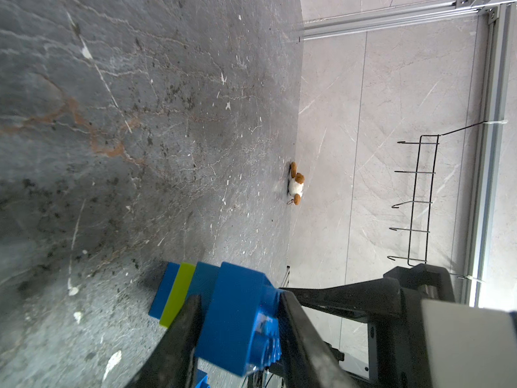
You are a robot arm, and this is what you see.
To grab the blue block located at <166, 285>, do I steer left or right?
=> To grasp the blue block located at <166, 285>, the jaws have to slide left.
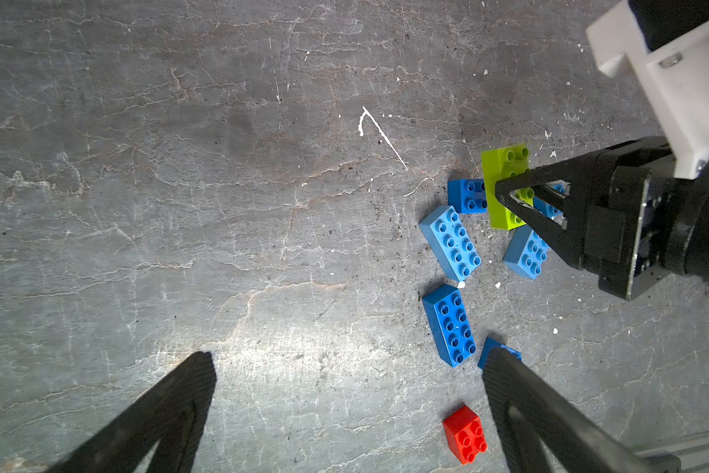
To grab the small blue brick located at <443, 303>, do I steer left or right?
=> To grasp the small blue brick located at <443, 303>, the jaws have to slide right.
